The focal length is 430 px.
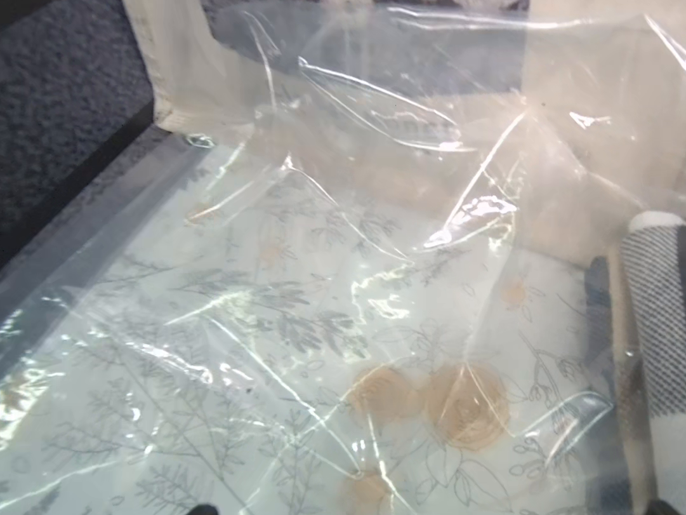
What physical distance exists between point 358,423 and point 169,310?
11.4 cm

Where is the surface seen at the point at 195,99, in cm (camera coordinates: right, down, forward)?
(-9.6, -9.9, 32.0)

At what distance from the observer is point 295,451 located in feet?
0.596

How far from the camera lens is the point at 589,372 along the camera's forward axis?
182mm

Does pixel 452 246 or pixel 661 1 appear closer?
pixel 661 1

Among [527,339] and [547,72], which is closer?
[547,72]

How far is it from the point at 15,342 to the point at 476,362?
221 millimetres

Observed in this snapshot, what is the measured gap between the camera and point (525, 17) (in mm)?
161

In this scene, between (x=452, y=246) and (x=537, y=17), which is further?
(x=452, y=246)

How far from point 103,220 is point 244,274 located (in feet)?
0.320

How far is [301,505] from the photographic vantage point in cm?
16.9

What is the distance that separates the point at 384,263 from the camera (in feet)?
0.776

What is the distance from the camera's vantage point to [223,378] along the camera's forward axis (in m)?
0.208

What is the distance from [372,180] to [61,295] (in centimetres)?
17.2

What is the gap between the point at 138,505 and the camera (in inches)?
7.06

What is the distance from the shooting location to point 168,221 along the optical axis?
277mm

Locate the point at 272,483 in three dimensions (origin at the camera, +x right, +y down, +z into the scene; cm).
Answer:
(-2.7, 8.5, 17.6)
